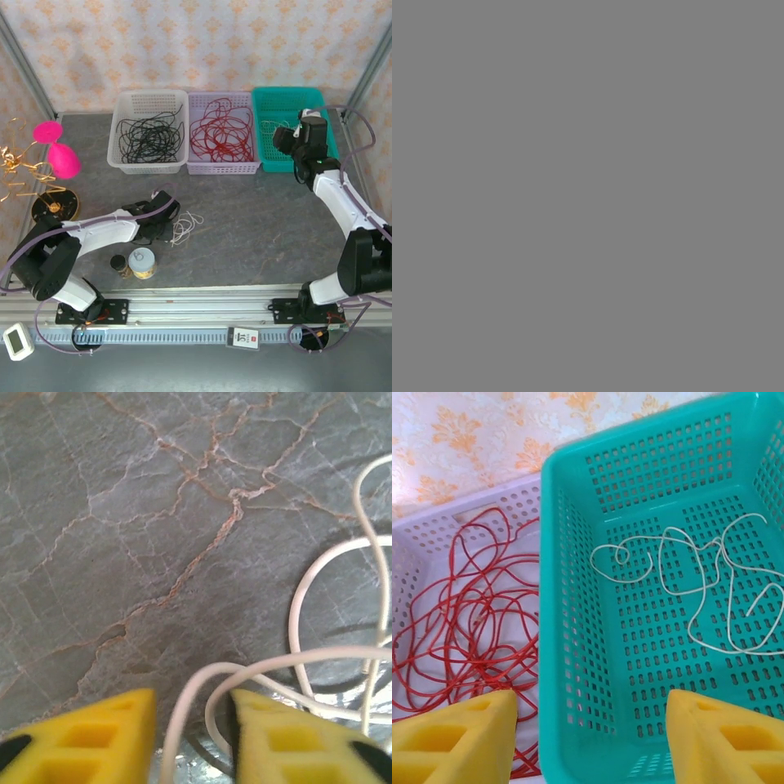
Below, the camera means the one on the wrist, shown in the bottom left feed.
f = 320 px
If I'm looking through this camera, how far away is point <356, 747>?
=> About 6.2 centimeters.
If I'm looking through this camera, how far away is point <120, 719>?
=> About 7.3 centimeters.
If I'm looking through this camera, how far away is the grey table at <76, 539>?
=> About 10.0 centimeters.
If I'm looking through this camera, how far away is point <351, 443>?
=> About 10.1 centimeters.
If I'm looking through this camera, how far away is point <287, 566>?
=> About 10.3 centimeters.
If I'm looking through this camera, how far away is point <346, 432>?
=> About 10.0 centimeters.
